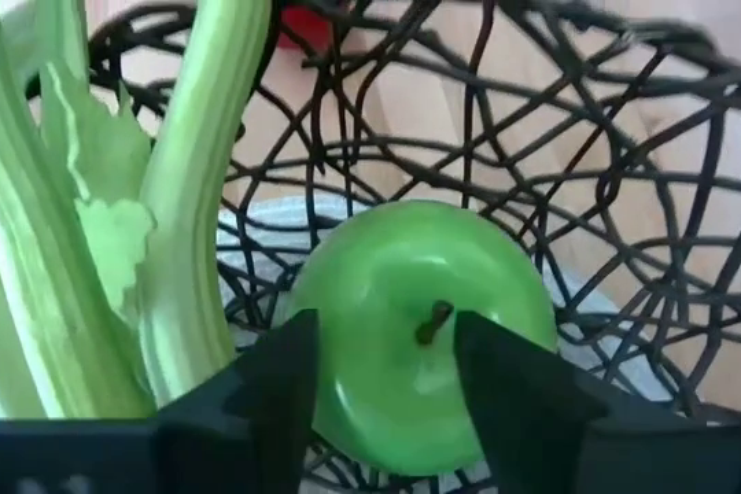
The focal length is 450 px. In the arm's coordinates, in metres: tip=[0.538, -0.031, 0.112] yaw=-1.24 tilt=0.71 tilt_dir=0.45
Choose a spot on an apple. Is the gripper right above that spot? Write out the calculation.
Apple: at (413, 342)
Going straight down, the gripper lands at: (389, 330)
Error right in the image: about 0.006 m
Error up in the image: about -0.002 m
Image right, in the arm's axes = (cos(yaw), sin(yaw)) = (cos(-1.24), sin(-1.24)) = (0.325, -0.946)
Image up, in the arm's axes = (-sin(yaw), cos(yaw)) = (0.946, 0.325)
Move = error right * image right + error up * image up = 0.006 * (0.325, -0.946) + (-0.002) * (0.946, 0.325) = (0.000, -0.006) m
New position = tip + move = (0.538, -0.031) + (0.000, -0.006) = (0.538, -0.037) m
Length of the move = sqrt(0.000^2 + (-0.006)^2) = 0.006 m
Lined up (within 0.02 m)? 0.006 < 0.02, so yes
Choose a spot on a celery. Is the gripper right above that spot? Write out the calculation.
Celery: at (17, 206)
Going straight down, the gripper lands at: (389, 330)
Error right in the image: about -0.070 m
Error up in the image: about 0.018 m
Image right, in the arm's axes = (cos(yaw), sin(yaw)) = (cos(-1.24), sin(-1.24)) = (0.325, -0.946)
Image up, in the arm's axes = (-sin(yaw), cos(yaw)) = (0.946, 0.325)
Move = error right * image right + error up * image up = -0.070 * (0.325, -0.946) + 0.018 * (0.946, 0.325) = (-0.006, 0.072) m
New position = tip + move = (0.538, -0.031) + (-0.006, 0.072) = (0.532, 0.041) m
Length of the move = sqrt((-0.006)^2 + 0.072^2) = 0.072 m
Lined up (within 0.02 m)? 0.072 >= 0.02, so no
